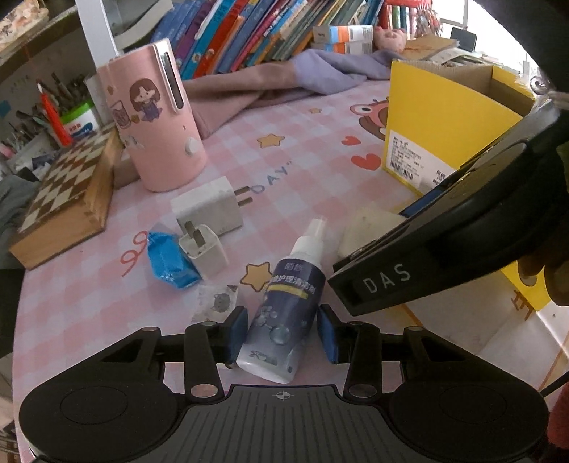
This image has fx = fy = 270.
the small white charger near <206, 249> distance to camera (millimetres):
190
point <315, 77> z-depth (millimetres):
412
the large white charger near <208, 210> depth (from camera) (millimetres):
209
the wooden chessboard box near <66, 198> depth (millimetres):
236
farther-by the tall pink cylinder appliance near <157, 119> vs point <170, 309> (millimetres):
42
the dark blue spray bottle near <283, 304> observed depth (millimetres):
147
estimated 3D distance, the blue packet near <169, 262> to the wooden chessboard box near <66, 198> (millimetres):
187
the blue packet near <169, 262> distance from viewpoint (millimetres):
183
